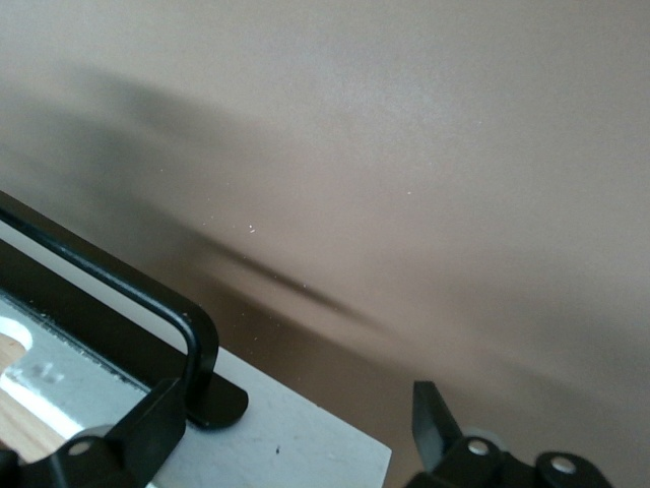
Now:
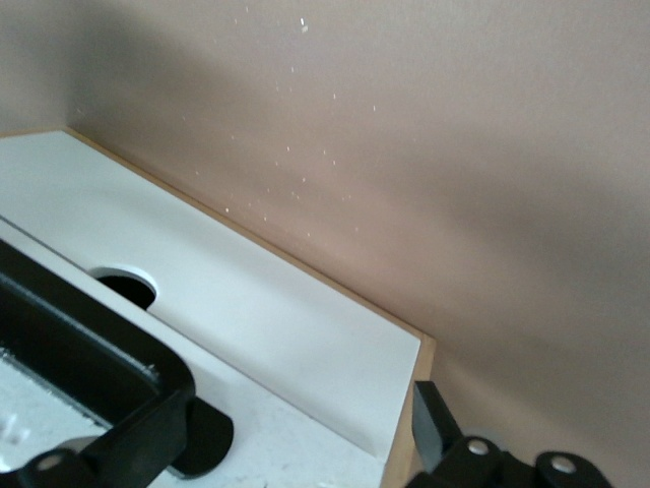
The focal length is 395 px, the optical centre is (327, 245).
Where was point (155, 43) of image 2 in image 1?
[145, 237]
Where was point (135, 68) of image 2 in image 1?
[128, 253]
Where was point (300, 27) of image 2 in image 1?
[248, 231]
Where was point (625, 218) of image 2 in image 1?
[496, 368]
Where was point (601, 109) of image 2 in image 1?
[460, 289]
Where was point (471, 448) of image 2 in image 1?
on the gripper
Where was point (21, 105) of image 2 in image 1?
hidden
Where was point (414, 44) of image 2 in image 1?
[327, 244]
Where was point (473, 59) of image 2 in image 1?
[368, 254]
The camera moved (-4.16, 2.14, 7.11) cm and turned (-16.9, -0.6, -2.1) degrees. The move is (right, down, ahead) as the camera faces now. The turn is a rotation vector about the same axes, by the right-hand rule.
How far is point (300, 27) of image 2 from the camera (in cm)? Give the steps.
Match in image 1: (248, 231)
Lens distortion: small
Without the rotation = (248, 231) rotated by (16.9, 0.6, 2.1) degrees = (251, 107)
Parallax in y = 107 − 27 = 80 px
Pixels from centre = 107 − 245 = -138 px
Depth = (focal length × move down − pixels from centre × move ahead) / parallax = (395 × 2.14 − (-138) × 7.11) / 80 = (845.3 − (-981.18)) / 80 = 1826.48 / 80 = 22.8 cm
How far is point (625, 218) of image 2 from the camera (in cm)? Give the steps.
Match in image 1: (496, 368)
Lens distortion: small
Without the rotation = (496, 368) rotated by (16.9, 0.6, 2.1) degrees = (490, 254)
Parallax in x = 490 − 625 = -135 px
Pixels from centre = 490 − 327 = 163 px
Depth = (focal length × move right − pixels from centre × move ahead) / parallax = (395 × (-4.16) − 163 × 7.11) / (-135) = (-1643.2 − 1158.93) / (-135) = -2802.13 / (-135) = 20.8 cm
